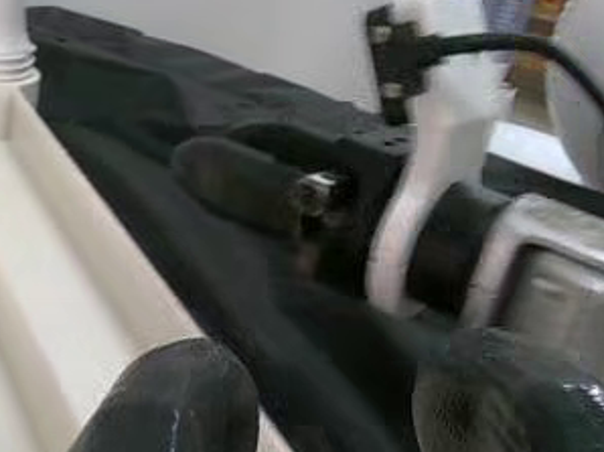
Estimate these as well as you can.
[request] I'd like to know the distance between the surface at <515, 444> and the surface at <523, 386>. Answer in cm. Format: JSON
[reply] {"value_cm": 0.7}
[request] I'd like to know the distance between the surface at <244, 151> and the surface at <570, 412>. Answer in cm. Format: JSON
[reply] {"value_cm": 25.0}
[request] I'd like to know the distance between the surface at <457, 69> and the surface at <450, 177>. Answer in cm. Format: JSON
[reply] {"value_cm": 3.5}
[request] Distance of the surface at <523, 386> from the lens? Answer in cm. Format: JSON
[reply] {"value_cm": 7.6}
[request] Is the surface at <457, 69> in excess of 70 cm from the lens? Format: JSON
[reply] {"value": false}
[request] Which is nearer to us in this shot, the surface at <244, 151> or the surface at <515, 444>? Format: JSON
[reply] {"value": "surface at <515, 444>"}
